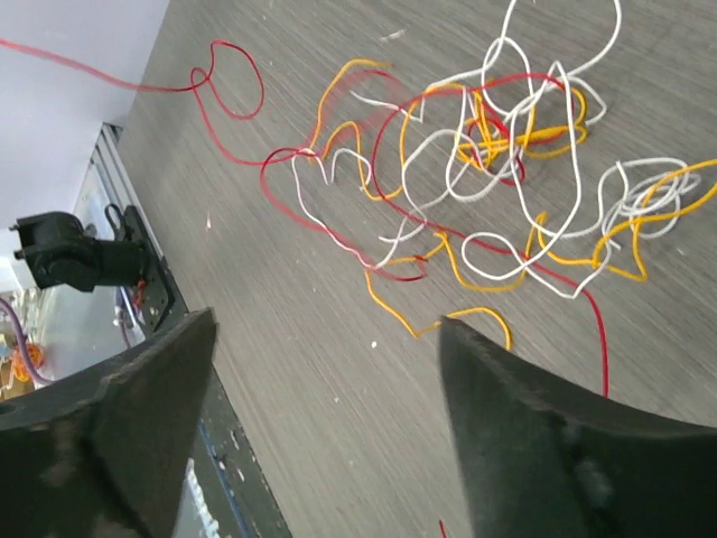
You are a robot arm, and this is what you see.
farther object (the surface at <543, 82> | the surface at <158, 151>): the surface at <158, 151>
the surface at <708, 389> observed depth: 235mm
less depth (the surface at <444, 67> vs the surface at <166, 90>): the surface at <444, 67>
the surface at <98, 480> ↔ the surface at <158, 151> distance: 652mm
